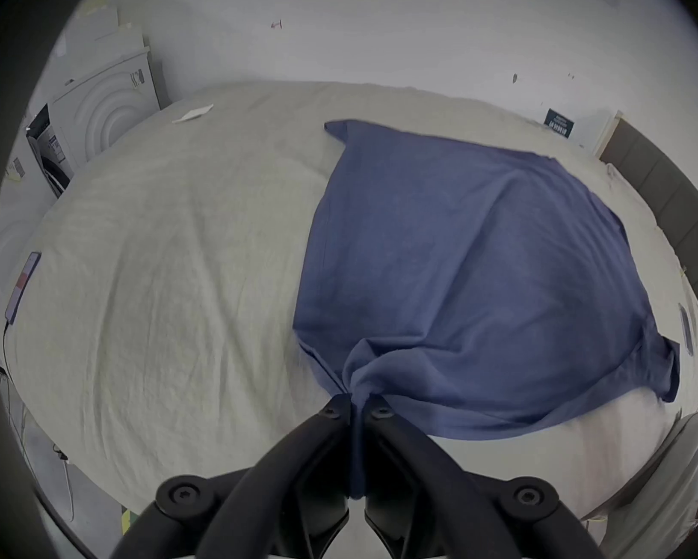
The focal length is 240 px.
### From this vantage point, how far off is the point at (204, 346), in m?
~0.17 metres.

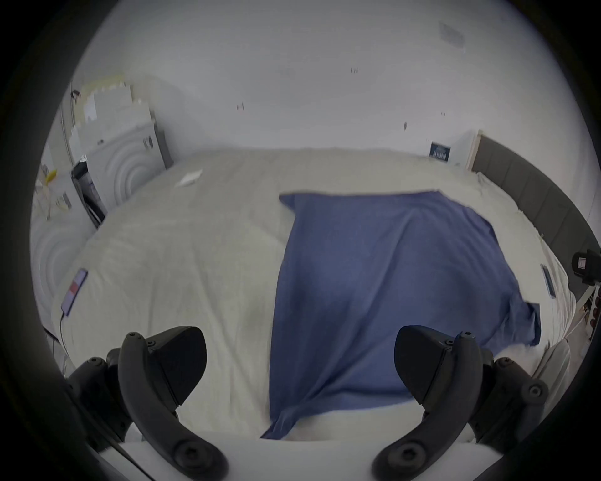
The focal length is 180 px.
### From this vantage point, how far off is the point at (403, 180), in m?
~0.57 metres.

